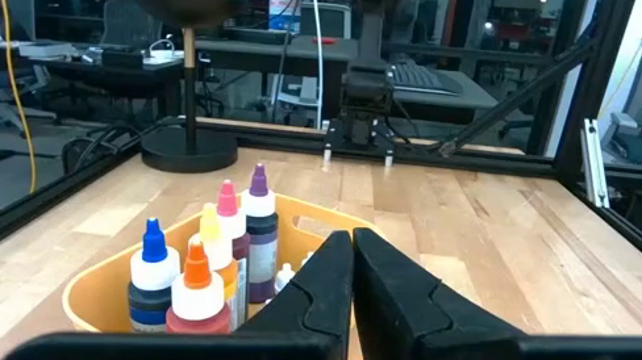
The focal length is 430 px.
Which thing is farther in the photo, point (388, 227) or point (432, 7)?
point (432, 7)

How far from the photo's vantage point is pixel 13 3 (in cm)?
258.9

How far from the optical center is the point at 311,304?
67 millimetres

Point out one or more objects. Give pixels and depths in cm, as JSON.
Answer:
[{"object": "tray", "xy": [101, 309], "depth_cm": 24.6}]

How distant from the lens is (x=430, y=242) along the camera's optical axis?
0.50 metres

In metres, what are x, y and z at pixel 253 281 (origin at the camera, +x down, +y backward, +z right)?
(0.082, -0.342, -0.055)

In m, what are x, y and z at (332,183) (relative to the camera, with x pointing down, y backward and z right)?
(0.005, -0.646, 0.017)

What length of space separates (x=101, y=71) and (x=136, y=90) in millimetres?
390

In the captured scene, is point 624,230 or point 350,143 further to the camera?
point 350,143

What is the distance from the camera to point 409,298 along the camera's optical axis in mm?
69

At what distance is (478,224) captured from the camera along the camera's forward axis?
559mm

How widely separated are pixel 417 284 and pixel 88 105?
12.818 ft

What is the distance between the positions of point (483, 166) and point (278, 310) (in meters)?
0.75

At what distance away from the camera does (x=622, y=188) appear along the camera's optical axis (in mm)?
785

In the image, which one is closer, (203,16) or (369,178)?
(203,16)

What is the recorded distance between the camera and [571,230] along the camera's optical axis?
564 millimetres

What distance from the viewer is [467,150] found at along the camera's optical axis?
0.79 m

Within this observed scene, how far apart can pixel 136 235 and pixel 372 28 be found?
0.47 m
